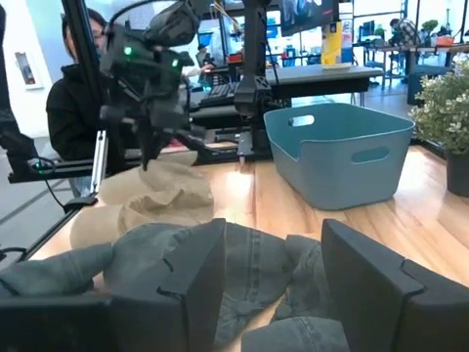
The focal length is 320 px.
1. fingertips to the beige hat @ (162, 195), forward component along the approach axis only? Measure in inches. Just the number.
13.8
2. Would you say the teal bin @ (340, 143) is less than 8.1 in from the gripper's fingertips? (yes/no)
no
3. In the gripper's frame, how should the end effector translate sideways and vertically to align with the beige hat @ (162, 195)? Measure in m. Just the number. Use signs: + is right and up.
(-0.143, -0.141)
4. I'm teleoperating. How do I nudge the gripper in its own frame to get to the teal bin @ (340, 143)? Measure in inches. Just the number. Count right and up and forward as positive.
(4.5, -2.1, 13.0)
